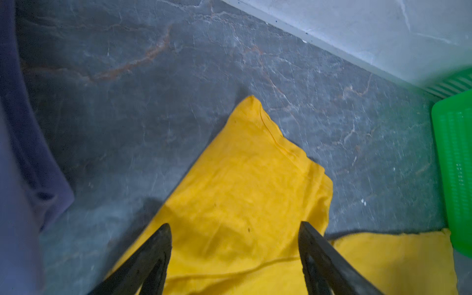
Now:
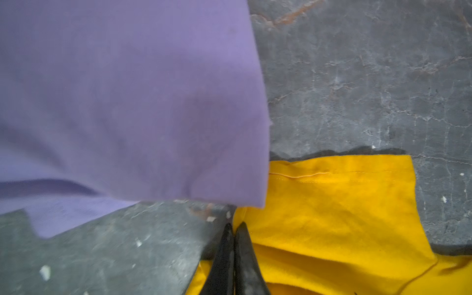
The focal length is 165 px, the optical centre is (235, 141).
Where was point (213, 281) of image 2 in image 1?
on the gripper
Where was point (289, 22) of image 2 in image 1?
[111, 78]
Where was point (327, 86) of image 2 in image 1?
[159, 139]
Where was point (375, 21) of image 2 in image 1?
[202, 80]
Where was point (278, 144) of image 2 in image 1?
[102, 208]
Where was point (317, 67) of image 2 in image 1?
[147, 122]
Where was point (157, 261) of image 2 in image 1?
out of view
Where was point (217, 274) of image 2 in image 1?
on the gripper
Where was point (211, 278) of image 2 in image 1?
on the gripper
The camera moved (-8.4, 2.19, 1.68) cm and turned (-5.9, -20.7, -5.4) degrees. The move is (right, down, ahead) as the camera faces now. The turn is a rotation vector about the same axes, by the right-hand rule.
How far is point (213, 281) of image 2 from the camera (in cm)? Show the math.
In image 1: it moves with the camera, so can't triangulate
Depth by eye ≈ 6.0 cm
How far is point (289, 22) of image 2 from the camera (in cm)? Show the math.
In image 1: (111, 78)
Lens distortion: small, but non-square pixels can throw off triangulation
Depth by eye ≈ 13.2 cm
